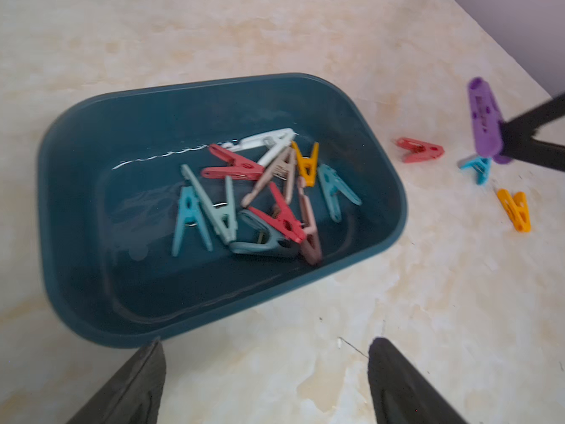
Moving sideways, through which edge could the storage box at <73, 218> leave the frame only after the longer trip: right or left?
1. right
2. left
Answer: 1
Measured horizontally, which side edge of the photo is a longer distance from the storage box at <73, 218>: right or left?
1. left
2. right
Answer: 2
